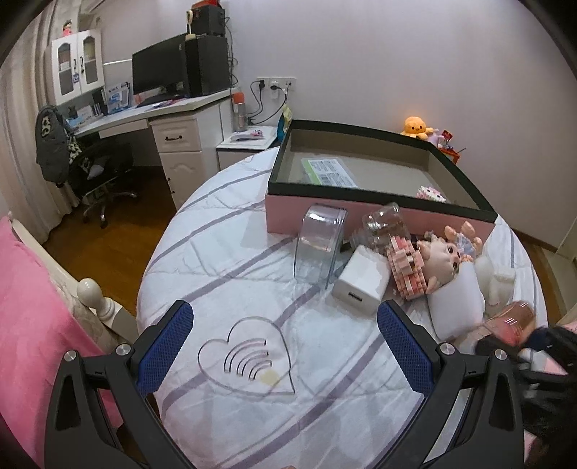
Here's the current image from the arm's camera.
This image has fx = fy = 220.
Which is closest to the camera between point column 281, row 374 and point column 207, row 284?
point column 281, row 374
I want to know how far point column 96, row 249 is from the camera. In cm, please. Leave out the unit.
113.7
Is point column 434, row 202 less than 30 centimetres away from where the picture was taken? Write 1 for yes and 0 for no.
1
Depth estimate for point column 371, row 263, please. In cm, please. Leave out the unit.
17.5
